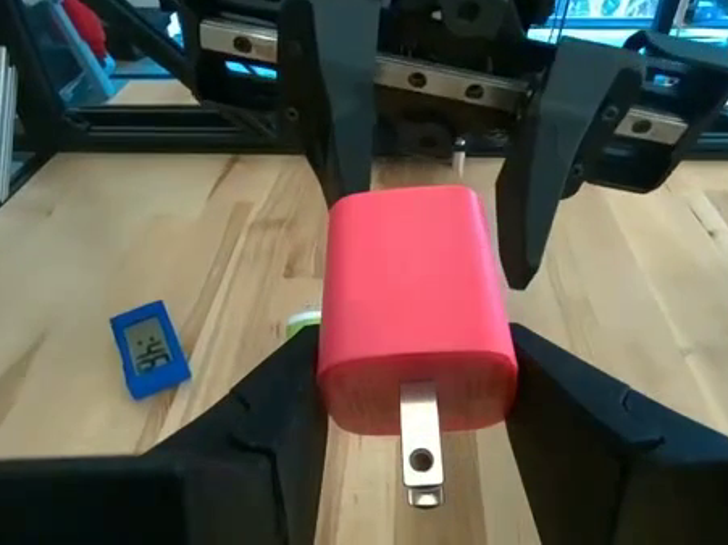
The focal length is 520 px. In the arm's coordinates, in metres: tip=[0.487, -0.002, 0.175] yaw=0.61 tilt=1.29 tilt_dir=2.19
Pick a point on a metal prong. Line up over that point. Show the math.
Metal prong: pixel (420, 421)
Spot straight below the gripper: (422, 343)
Offset right in the picture ≈ -0.003 m
Offset up in the picture ≈ -0.032 m
Picture right, in the arm's axes = (cos(yaw), sin(yaw)) = (cos(0.61), sin(0.61)) = (0.820, 0.573)
Picture up, in the arm's axes = (-sin(yaw), cos(yaw)) = (-0.573, 0.820)
Move = offset right * picture right + offset up * picture up = -0.003 * (0.820, 0.573) + (-0.032) * (-0.573, 0.820) = (0.016, -0.028) m
Goal = tip + move = (0.487, -0.002) + (0.016, -0.028) = (0.503, -0.030) m
Length of the move = sqrt(0.016^2 + (-0.028)^2) = 0.032 m
Lined up already (within 0.02 m)? 0.032 >= 0.02, so no
